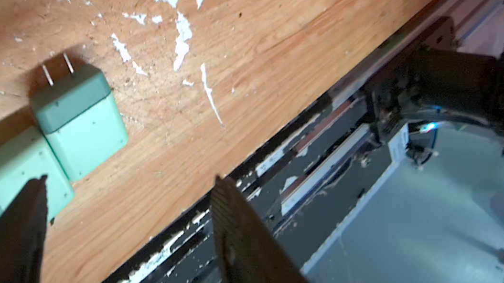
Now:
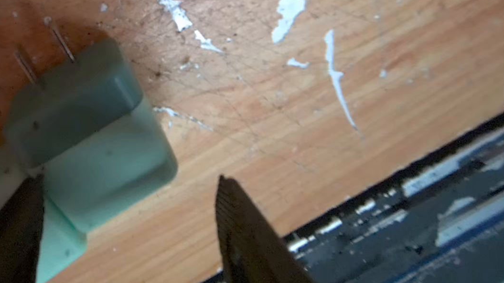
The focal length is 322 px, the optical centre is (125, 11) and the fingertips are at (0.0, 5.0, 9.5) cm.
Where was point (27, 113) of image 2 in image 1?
[50, 99]
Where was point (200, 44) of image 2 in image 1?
[136, 70]
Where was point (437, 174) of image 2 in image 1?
[273, 160]
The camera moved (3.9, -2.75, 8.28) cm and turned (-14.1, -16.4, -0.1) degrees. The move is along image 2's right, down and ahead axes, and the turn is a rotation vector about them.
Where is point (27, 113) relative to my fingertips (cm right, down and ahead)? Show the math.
Same point in image 1: (50, 99)
Lens distortion: small
Without the rotation = (50, 99) rotated by (14.1, 16.4, 0.1) degrees = (145, 16)
Disparity in x = 145 - 27 = 118 px
Pixels from centre = 145 - 125 = 20 px
Depth = (focal length * move right - pixels from centre * move ahead) / disparity = (322 * 3.9 - 20 * 8.28) / 118 = (1255.8 - 165.6) / 118 = 1090.2 / 118 = 9.2 cm
Right of the camera = (x - centre x) * depth / focal length = (27 - 125) * 9.2 / 322 = -2.8 cm
Down from the camera = (y - centre y) * depth / focal length = (113 - 11) * 9.2 / 322 = 2.9 cm
Offset = (right, down, depth) - fingertips = (-2.8, 2.9, 9.2) - (0.0, 5.0, 9.5) = (-2.8, -2.1, -0.3) cm
If I closed now, would that point be between the fingertips? no
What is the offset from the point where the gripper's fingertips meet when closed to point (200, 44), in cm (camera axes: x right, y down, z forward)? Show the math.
Same point in image 1: (136, 70)
Lens distortion: small, but non-square pixels can throw off triangulation
Estimated depth ~ 12.3 cm
Right of the camera = (x - centre x) * depth / focal length = (200 - 125) * 12.3 / 322 = 2.9 cm
Down from the camera = (y - centre y) * depth / focal length = (44 - 11) * 12.3 / 322 = 1.3 cm
Offset = (right, down, depth) - fingertips = (2.9, 1.3, 12.3) - (0.0, 5.0, 9.5) = (2.9, -3.7, 2.8) cm
If I closed now, would that point be between the fingertips? no
